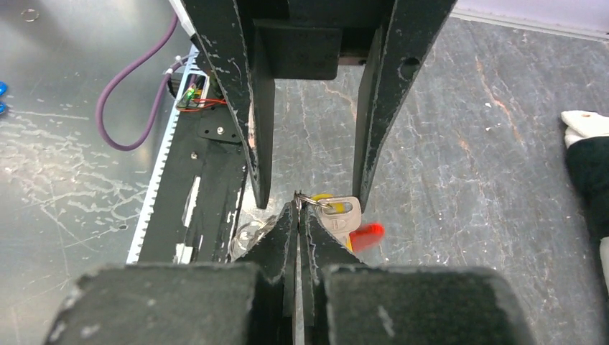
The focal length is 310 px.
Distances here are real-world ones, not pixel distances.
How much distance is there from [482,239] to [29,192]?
63.5 cm

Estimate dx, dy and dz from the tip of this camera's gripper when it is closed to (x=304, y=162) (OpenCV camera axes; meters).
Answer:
(0.004, -0.034, 0.316)

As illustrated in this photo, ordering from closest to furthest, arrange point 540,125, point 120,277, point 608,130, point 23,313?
1. point 120,277
2. point 23,313
3. point 608,130
4. point 540,125

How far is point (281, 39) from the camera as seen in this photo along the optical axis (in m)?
0.147

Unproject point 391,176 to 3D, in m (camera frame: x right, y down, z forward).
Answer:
(0.133, 0.004, 0.470)

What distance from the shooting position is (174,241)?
411 mm

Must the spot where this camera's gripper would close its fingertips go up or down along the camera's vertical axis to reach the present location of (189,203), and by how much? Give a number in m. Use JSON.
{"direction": "down", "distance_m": 0.025}

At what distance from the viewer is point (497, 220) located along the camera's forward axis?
1.519 feet

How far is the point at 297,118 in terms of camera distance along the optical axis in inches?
19.20

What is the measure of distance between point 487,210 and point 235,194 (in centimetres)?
37.7

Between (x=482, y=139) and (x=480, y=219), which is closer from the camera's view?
(x=480, y=219)

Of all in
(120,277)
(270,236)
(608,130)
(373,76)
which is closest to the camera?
(120,277)

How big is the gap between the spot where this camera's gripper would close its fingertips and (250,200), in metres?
0.301

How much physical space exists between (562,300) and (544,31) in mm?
489

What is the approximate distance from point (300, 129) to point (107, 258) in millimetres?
317

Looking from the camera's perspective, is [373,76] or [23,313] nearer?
[373,76]

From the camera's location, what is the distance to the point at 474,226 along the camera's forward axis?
0.457m

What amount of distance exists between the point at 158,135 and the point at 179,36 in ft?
0.599

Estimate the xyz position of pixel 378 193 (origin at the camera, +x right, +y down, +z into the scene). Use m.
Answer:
(0.111, 0.030, 0.460)

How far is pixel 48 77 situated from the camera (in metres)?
0.470

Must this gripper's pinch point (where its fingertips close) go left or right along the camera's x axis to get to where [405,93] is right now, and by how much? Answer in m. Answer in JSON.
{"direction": "right", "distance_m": 0.044}

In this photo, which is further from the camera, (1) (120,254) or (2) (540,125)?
(2) (540,125)

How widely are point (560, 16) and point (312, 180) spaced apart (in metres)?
0.637

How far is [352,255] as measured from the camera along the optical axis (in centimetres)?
8.2

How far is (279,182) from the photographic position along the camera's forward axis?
1.484 feet

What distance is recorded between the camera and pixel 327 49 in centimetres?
15.4

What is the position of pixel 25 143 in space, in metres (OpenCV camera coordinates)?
(-0.392, -0.042, 0.434)
